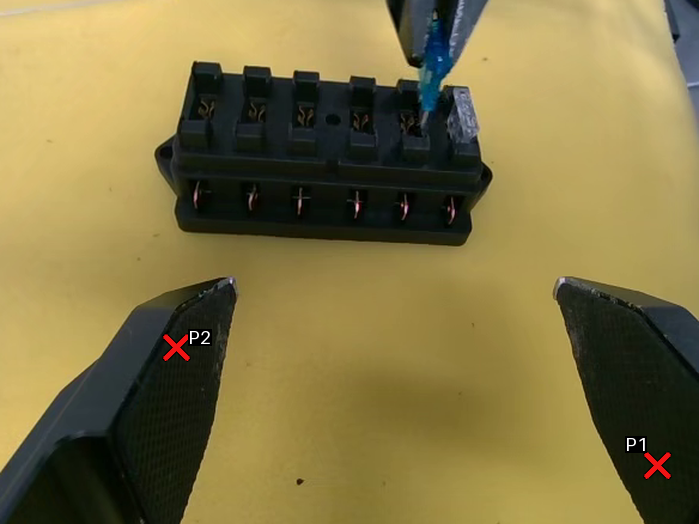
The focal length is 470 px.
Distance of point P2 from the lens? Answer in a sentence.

From the look of it, point P2 is 7.0 centimeters from the camera.

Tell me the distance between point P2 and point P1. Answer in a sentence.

The vector from point P2 to point P1 has a length of 7.4 centimeters.

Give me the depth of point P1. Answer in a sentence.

The depth of point P1 is 6.9 centimeters.

